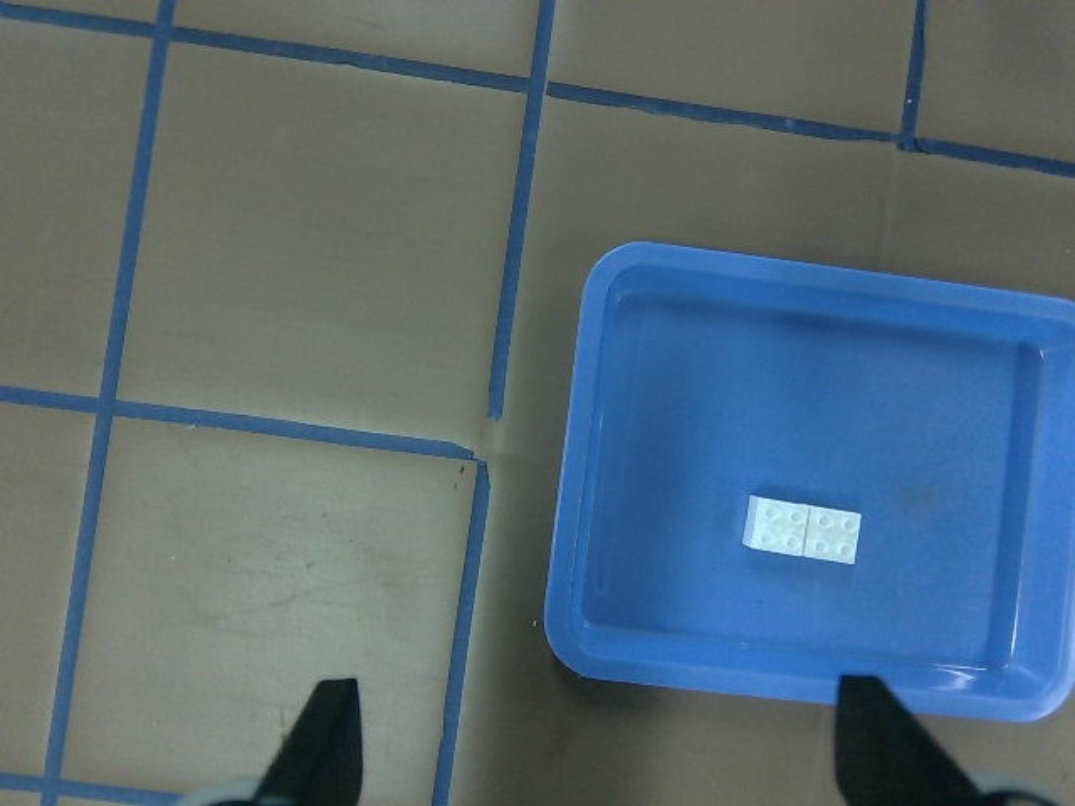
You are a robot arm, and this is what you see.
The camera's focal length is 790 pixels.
> Of the left or right border of the picture, which does the white four-stud block located at [785, 528] sit away from? Format: JSON
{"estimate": "left"}
> From the middle of the image, which direction, right or left, should a sideways sweep go so that it meets the white four-stud block located at [785, 528] on its way to the border? Format: JSON
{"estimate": "right"}
